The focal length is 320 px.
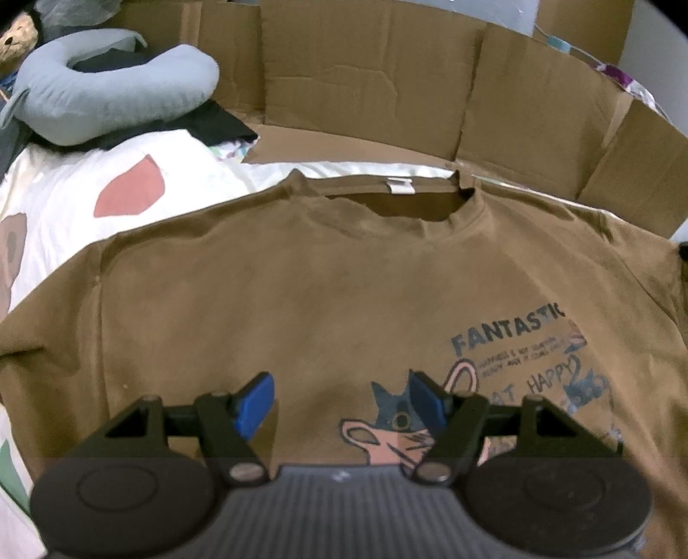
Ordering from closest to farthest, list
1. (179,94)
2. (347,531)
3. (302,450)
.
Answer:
(347,531) < (302,450) < (179,94)

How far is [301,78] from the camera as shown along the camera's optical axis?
0.373 meters

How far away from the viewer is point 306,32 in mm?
317

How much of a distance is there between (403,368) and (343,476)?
0.138 meters

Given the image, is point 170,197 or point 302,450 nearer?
point 302,450

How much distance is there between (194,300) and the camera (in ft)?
0.661

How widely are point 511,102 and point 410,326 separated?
1.094 feet

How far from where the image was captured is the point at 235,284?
0.706 feet

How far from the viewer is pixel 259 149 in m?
0.382

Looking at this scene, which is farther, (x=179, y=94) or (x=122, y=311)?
(x=179, y=94)

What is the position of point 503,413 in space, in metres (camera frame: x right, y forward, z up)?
(0.049, 0.085, -0.037)

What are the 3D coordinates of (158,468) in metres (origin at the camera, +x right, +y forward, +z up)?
(-0.041, 0.054, -0.038)

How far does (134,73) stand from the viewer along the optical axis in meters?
0.209

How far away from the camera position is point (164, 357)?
0.566ft

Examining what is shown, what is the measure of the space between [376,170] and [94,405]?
1.107 ft

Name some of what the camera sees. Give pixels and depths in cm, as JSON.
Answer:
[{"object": "sheet", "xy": [86, 181], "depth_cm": 21.1}]

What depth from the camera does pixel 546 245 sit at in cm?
27.8

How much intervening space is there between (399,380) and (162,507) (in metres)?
0.159
